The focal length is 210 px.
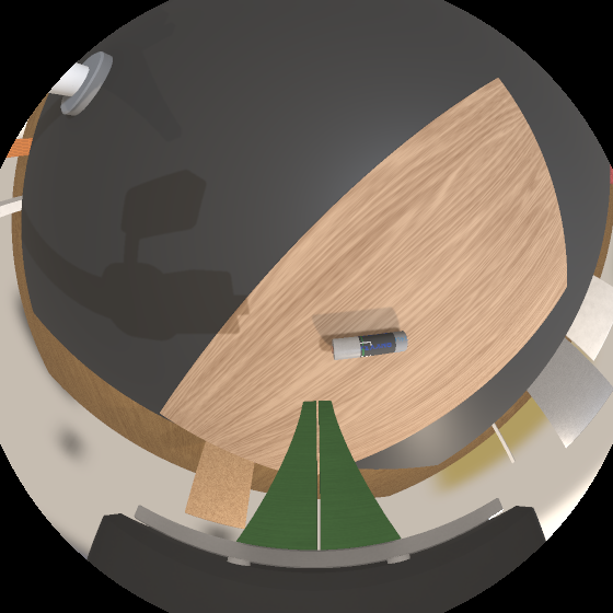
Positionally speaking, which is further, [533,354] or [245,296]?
[533,354]

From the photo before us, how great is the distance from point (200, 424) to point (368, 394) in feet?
0.824

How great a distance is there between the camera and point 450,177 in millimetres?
116

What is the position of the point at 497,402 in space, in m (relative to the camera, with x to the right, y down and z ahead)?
(0.384, 0.193, 0.262)

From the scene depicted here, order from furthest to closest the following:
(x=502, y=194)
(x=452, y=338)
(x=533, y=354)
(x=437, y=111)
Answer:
1. (x=533, y=354)
2. (x=452, y=338)
3. (x=502, y=194)
4. (x=437, y=111)

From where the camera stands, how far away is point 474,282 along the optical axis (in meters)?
0.155

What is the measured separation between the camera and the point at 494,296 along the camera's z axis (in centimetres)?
16.1

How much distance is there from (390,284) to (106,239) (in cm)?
27.5

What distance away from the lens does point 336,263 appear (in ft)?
0.496

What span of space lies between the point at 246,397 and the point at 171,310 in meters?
0.129

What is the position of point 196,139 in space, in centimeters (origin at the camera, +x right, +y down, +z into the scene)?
(-8.2, -12.5, 10.5)

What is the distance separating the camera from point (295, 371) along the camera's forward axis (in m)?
0.199

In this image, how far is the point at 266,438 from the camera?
0.874ft

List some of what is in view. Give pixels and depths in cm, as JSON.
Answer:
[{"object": "battery", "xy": [369, 345], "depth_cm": 16.5}]

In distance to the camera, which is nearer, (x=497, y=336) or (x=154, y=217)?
(x=154, y=217)

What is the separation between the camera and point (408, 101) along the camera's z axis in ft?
0.293

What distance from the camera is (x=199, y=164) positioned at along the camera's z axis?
0.115 metres

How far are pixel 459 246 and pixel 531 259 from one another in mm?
135
